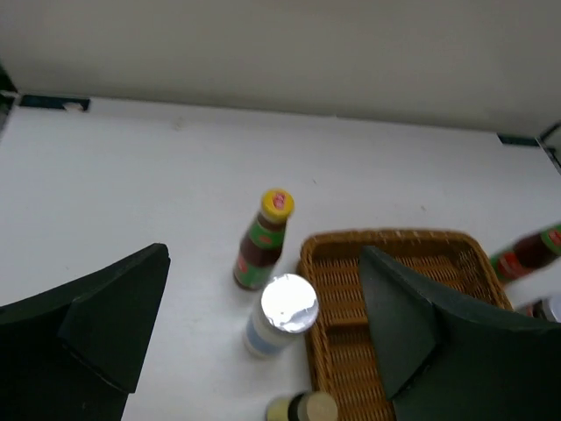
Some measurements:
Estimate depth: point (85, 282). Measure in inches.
About 4 in.

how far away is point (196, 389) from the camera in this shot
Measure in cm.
It's roughly 40 cm from the lens.

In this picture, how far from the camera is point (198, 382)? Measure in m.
Maybe 0.41 m.

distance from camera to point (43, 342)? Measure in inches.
It's roughly 3 in from the lens.

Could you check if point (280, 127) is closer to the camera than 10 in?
No.

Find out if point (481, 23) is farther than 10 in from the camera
Yes.

